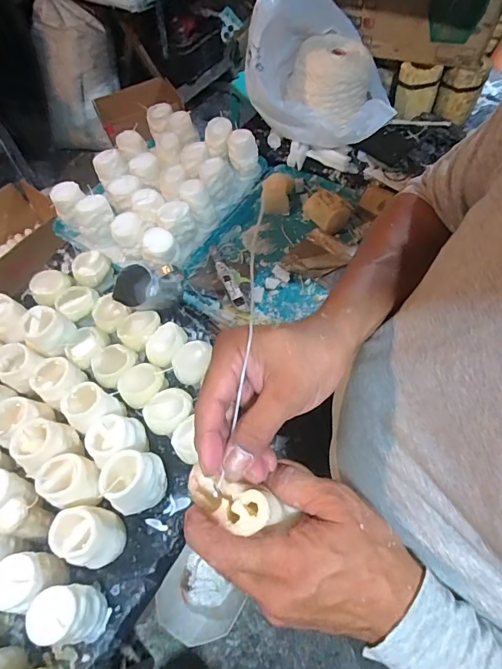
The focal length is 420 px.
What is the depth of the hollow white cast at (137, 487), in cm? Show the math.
Endpoints: (98, 483), (167, 483)
Physical span ≈ 10.3 cm
Apparent span = 167 − 98 = 69 px
Distance from the camera = focal length × physical span ÷ apparent span = 420 × 10.3 ÷ 69 = 62.7 cm
